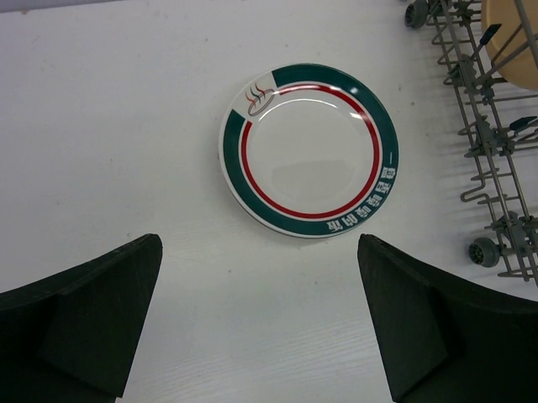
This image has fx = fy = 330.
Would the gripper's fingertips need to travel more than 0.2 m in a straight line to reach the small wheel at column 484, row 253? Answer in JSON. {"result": true}
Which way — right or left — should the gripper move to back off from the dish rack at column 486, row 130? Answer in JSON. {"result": "left"}
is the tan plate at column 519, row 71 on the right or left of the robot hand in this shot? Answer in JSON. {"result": "right"}
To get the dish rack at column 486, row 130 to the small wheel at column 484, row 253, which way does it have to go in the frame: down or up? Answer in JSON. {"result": "down"}
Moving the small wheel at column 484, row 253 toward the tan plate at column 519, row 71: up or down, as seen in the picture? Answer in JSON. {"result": "up"}
